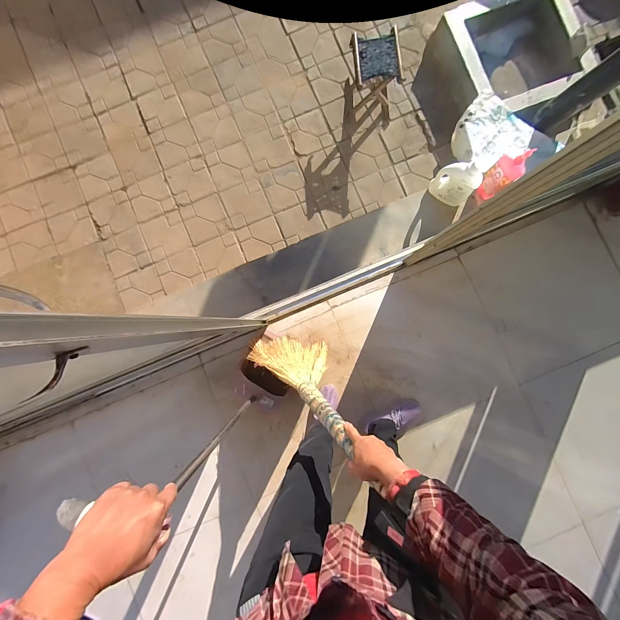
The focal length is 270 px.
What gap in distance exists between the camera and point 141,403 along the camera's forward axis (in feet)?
3.960

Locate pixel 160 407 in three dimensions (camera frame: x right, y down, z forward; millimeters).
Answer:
(-676, 439, 1208)

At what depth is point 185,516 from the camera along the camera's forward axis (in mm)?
1152

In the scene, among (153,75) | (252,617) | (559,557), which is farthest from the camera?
(153,75)

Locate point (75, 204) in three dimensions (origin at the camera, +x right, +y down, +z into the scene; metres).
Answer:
(-1.407, -0.636, 1.608)

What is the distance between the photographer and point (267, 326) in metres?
1.176

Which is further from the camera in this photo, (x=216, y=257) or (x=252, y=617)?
(x=216, y=257)

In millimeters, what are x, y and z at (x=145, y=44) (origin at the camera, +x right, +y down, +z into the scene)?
(-1030, -1665, 1680)

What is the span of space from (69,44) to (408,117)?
7.168 ft

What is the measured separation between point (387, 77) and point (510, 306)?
130.3cm

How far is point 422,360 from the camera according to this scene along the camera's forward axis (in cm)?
115.9

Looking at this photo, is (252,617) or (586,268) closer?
(252,617)

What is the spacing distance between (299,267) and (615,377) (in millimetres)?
1515

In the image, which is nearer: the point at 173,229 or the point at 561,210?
the point at 561,210

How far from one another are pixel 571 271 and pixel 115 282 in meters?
2.330

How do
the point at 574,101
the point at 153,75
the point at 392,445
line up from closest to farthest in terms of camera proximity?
1. the point at 392,445
2. the point at 574,101
3. the point at 153,75

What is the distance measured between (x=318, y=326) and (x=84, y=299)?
1480 mm

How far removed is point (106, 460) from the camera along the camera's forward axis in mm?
1210

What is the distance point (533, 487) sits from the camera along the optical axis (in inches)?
45.23

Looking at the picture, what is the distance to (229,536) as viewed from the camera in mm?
1154

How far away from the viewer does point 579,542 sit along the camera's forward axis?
3.790 ft

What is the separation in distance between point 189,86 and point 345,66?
37.98 inches

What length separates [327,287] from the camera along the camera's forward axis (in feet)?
3.905
